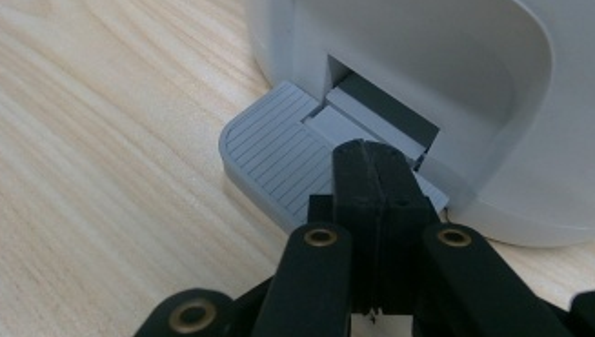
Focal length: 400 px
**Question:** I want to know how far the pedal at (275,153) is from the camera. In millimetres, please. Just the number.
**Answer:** 122

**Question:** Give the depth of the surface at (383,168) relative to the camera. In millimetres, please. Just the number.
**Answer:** 87

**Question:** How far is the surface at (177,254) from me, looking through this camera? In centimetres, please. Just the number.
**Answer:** 11.6

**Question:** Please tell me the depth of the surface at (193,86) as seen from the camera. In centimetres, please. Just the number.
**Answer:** 15.3

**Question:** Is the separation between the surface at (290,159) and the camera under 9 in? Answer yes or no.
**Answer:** yes

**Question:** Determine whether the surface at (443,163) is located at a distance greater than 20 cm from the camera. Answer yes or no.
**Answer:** no

